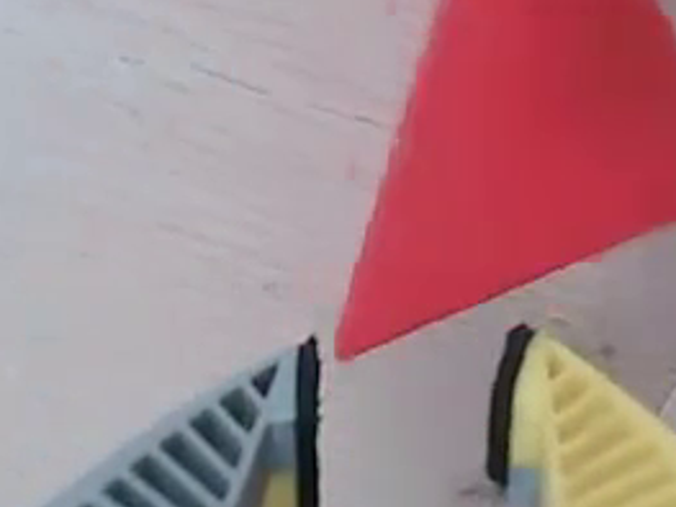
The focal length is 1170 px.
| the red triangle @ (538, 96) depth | 6.2 in |
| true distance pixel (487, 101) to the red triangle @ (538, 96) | 0.3 in |
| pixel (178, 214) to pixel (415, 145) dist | 1.5 in |
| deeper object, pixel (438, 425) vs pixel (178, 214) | Pixel (438, 425) |
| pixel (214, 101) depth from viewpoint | 6.5 in |
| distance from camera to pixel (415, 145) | 6.5 in |
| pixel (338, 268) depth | 7.2 in |
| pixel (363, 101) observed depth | 6.4 in |
